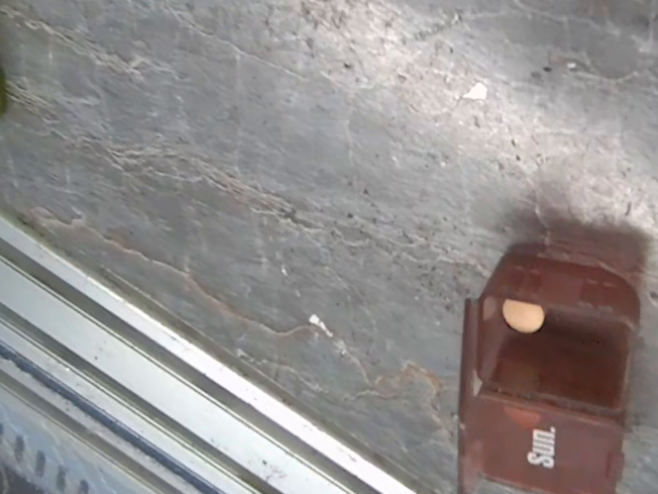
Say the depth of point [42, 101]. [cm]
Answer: approx. 23.2 cm
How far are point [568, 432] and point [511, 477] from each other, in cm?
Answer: approx. 2.3 cm
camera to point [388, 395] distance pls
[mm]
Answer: approx. 219 mm
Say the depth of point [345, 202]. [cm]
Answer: approx. 19.3 cm
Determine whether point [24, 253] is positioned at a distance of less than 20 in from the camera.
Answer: yep
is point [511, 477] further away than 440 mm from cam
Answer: nope
